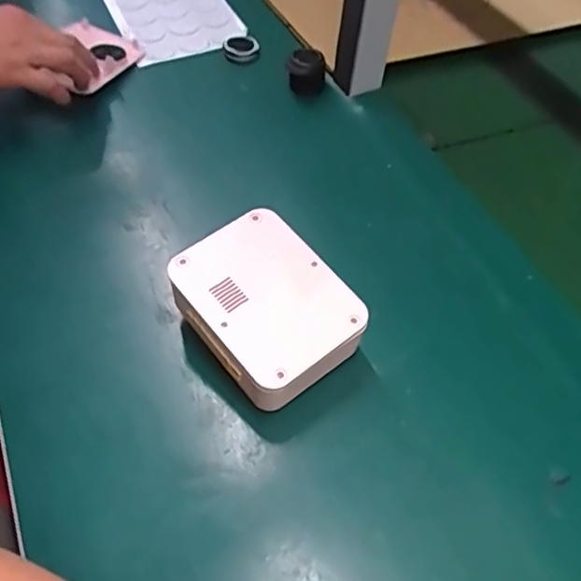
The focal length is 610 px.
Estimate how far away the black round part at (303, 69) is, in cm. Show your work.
Opposite edges: (305, 47), (305, 96)
Actual size ≈ 5.3 cm
Size in the image = 96 − 47 = 49 px
Depth = focal length × actual size ÷ size in the image = 610 × 5.3 ÷ 49 = 66.0 cm
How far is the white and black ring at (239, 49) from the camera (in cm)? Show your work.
Opposite edges: (222, 49), (260, 49)
Actual size ≈ 4.3 cm
Size in the image = 260 − 222 = 38 px
Depth = focal length × actual size ÷ size in the image = 610 × 4.3 ÷ 38 = 69.0 cm
